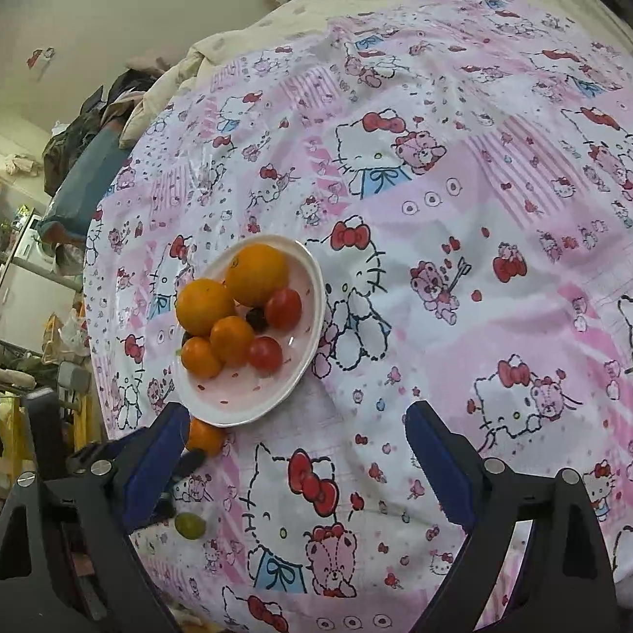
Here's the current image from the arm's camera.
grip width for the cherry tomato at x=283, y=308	1.3 inches
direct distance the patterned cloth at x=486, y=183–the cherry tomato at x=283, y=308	8.2 inches
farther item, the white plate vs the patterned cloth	The white plate
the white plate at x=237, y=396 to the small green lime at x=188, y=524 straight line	5.7 inches
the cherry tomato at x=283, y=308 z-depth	10.3 inches
